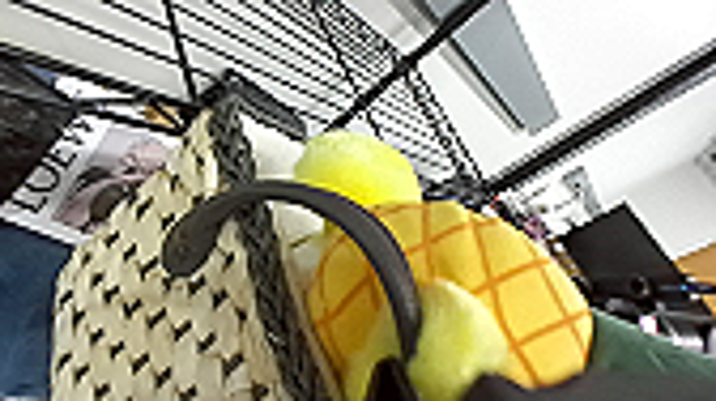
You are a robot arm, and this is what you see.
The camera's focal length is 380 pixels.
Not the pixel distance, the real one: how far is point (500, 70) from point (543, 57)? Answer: 13.7 centimeters
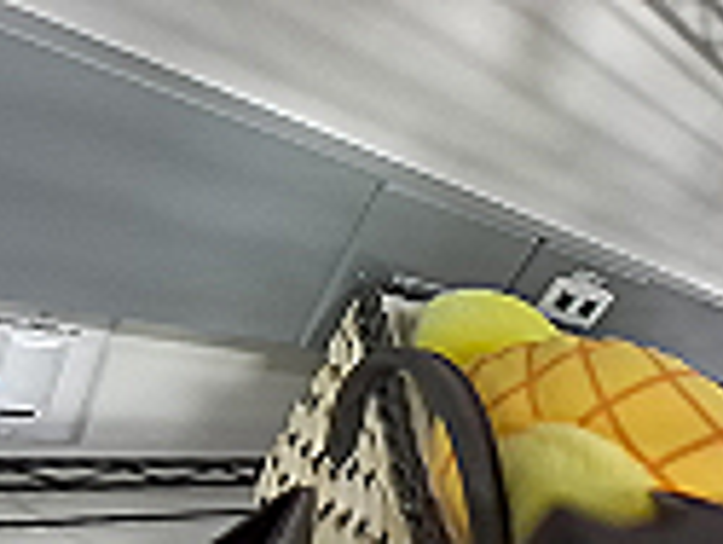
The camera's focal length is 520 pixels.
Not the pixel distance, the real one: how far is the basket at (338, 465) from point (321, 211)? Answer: 13.2 centimeters
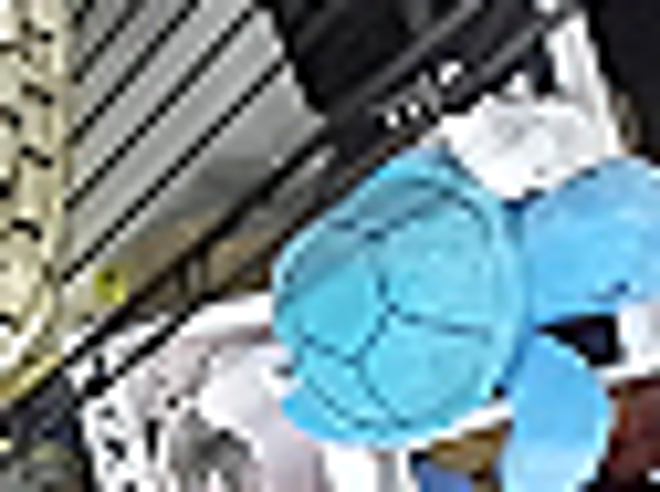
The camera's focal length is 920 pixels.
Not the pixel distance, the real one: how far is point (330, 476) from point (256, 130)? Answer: 28.9 centimeters
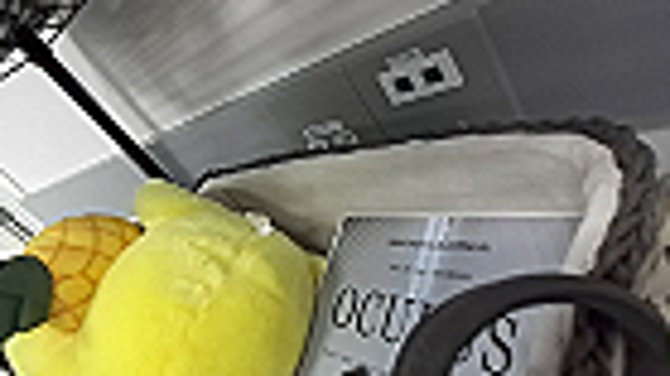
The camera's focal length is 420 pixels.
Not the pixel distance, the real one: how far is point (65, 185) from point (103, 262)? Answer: 83.0 centimeters
